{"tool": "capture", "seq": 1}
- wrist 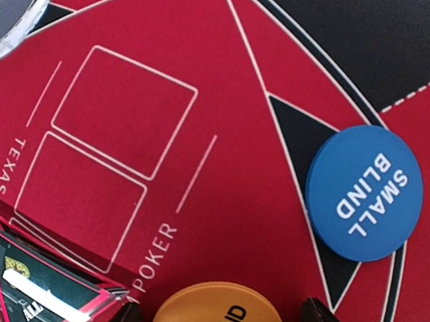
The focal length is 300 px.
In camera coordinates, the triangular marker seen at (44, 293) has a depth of 91 mm.
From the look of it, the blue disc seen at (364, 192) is 95 mm from the camera.
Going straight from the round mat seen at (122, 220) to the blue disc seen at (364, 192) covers 84 mm.
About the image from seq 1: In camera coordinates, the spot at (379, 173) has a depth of 95 mm.
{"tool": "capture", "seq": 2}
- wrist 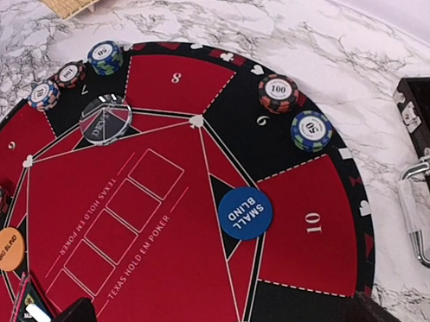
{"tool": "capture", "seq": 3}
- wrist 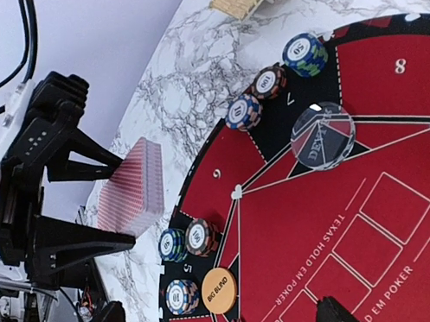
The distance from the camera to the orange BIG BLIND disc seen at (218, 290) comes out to 282 mm.
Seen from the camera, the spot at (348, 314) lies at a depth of 76 mm.
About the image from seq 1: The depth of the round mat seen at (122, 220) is 97 mm.
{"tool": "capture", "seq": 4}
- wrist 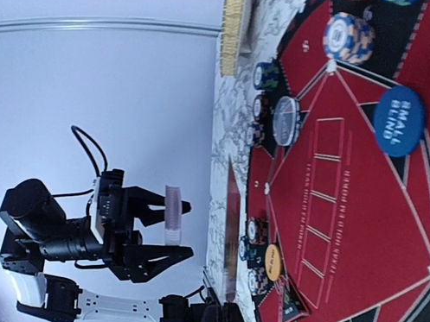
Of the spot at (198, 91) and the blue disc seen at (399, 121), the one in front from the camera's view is the blue disc seen at (399, 121).
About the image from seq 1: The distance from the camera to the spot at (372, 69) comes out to 102 mm.
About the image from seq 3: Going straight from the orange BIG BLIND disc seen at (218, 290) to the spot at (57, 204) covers 594 mm.
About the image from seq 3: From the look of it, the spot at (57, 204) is 705 mm from the camera.
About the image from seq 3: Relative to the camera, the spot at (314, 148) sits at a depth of 246 mm.
